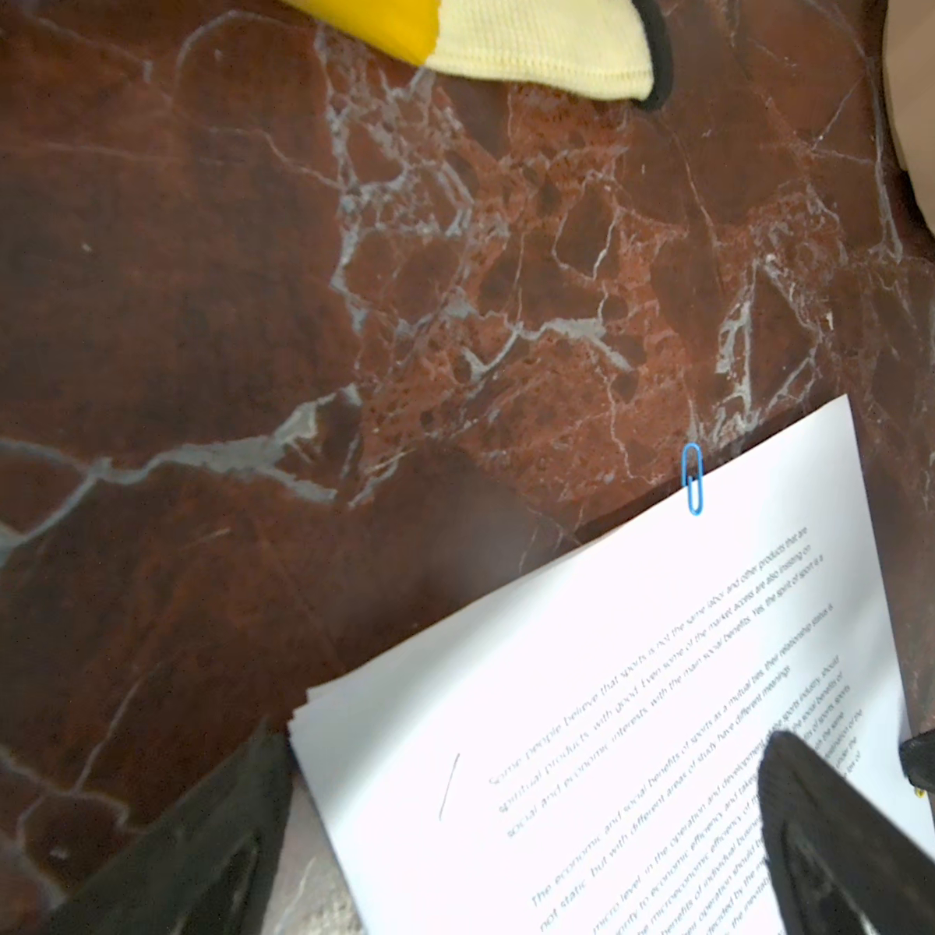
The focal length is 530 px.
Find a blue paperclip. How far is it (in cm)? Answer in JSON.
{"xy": [693, 480], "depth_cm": 16.2}
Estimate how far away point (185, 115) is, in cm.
9.7
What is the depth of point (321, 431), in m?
0.107
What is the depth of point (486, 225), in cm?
12.9
